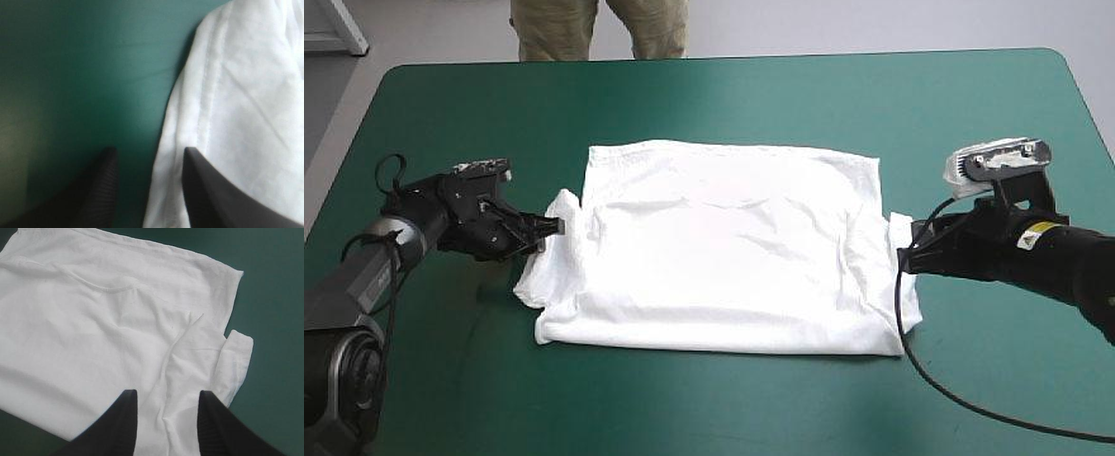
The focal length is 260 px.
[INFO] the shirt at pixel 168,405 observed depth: 33.2 cm
